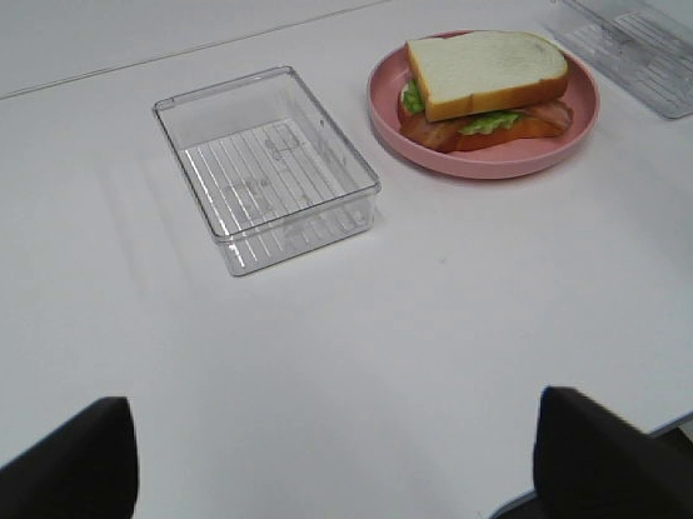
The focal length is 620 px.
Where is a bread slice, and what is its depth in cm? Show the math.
Position in the image: (479, 71)
Edge pixels: (417, 81), (563, 56)
Apparent size = sqrt((563 - 417)^2 + (81 - 56)^2) = 148 px
Real size: about 13.3 cm
Distance from the camera = focal length * real size / apparent size = 620 * 13.3 / 148 = 55.7 cm
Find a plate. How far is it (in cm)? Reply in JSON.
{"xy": [522, 156], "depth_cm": 54.1}
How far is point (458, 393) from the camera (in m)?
0.40
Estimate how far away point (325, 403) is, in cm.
39.5
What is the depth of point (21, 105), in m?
0.63
